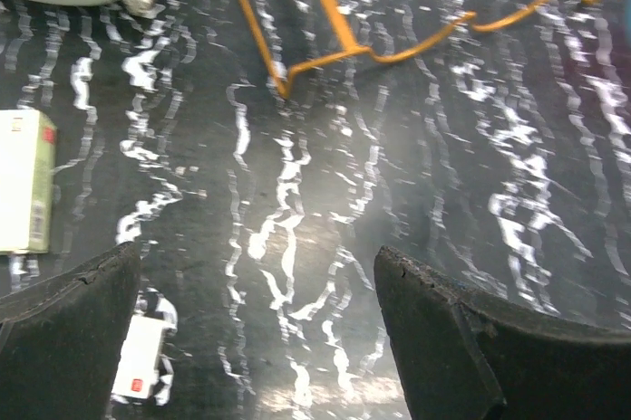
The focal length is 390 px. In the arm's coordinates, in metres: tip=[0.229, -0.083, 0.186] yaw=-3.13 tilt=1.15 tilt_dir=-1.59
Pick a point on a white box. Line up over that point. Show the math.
White box: at (1, 177)
Going straight down, the gripper lands at: (247, 287)
Offset right in the image ≈ -0.186 m
Offset up in the image ≈ 0.077 m
Image right, in the arm's axes = (cos(yaw), sin(yaw)) = (cos(-3.13), sin(-3.13)) = (-1.000, -0.012)
Image up, in the arm's axes = (-sin(yaw), cos(yaw)) = (0.012, -1.000)
Move = offset right × image right + offset up × image up = -0.186 × (-1.000, -0.012) + 0.077 × (0.012, -1.000) = (0.187, -0.075) m
Target = tip + move = (0.229, -0.083) + (0.187, -0.075) = (0.416, -0.158) m
Distance to move = √(0.187² + (-0.075)²) = 0.201 m
Lined up to begin with (within 0.02 m)? 0.201 ≥ 0.02, so no
